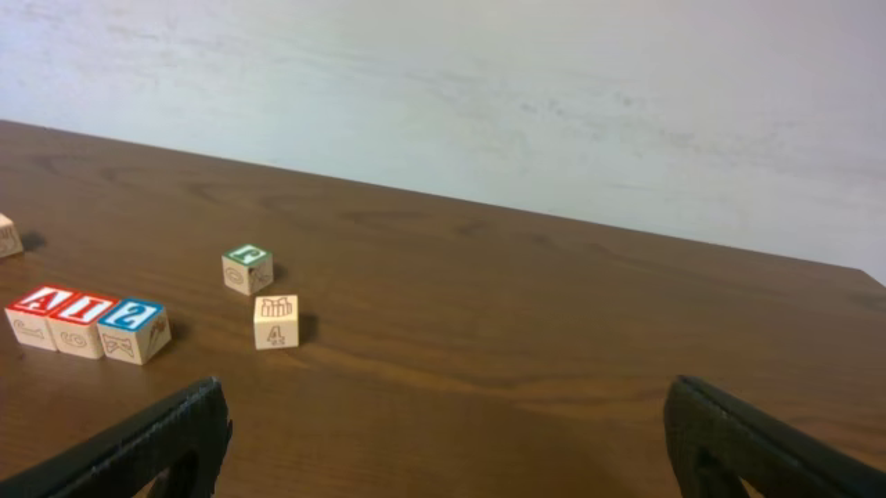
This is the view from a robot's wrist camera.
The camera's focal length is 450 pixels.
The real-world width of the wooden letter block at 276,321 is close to 0.030 m.
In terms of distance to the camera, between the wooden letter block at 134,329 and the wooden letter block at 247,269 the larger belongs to the wooden letter block at 247,269.
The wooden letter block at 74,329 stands 0.031 m high.
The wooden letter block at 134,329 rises 0.031 m from the work surface.
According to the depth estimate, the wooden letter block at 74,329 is 0.289 m from the camera.
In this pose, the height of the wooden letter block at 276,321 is 0.031 m.
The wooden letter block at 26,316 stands 0.031 m high.
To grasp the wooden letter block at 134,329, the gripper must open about 0.045 m.
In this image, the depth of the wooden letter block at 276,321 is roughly 0.318 m.
